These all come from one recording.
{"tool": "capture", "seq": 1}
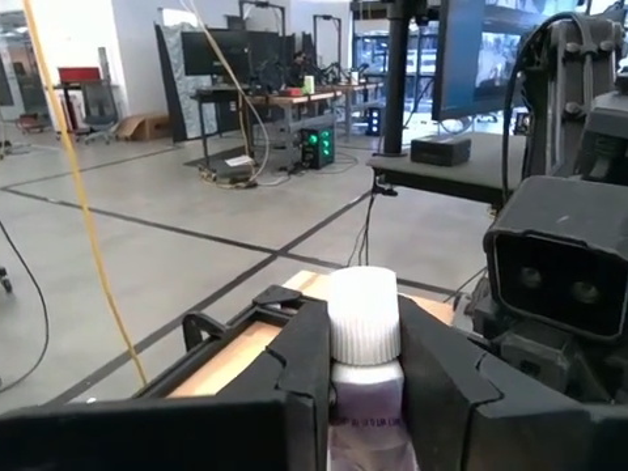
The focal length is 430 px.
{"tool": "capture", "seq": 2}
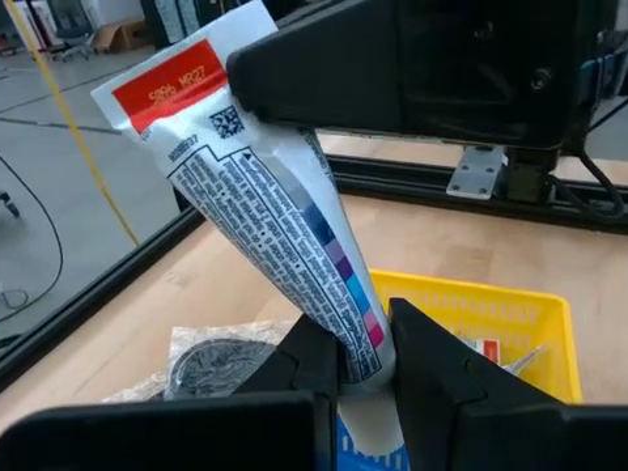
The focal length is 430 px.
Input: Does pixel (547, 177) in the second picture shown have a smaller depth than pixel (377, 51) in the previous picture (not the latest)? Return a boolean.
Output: true
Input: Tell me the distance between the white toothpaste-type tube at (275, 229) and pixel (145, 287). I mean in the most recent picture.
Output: about 0.41 m
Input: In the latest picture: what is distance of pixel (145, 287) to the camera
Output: about 0.45 m
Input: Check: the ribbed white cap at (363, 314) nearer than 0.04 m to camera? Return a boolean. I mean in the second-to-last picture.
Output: false
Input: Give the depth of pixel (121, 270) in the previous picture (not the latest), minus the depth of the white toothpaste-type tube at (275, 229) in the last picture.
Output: 2.67 m
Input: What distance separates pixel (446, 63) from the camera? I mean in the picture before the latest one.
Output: about 0.83 m
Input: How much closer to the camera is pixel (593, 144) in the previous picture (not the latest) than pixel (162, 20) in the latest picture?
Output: 5.31 m
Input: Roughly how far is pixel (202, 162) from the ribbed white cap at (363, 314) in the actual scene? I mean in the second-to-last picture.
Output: about 5.49 m
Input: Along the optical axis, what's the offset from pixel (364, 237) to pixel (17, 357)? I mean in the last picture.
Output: about -0.11 m
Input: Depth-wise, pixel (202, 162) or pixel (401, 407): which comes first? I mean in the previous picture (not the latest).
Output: pixel (401, 407)
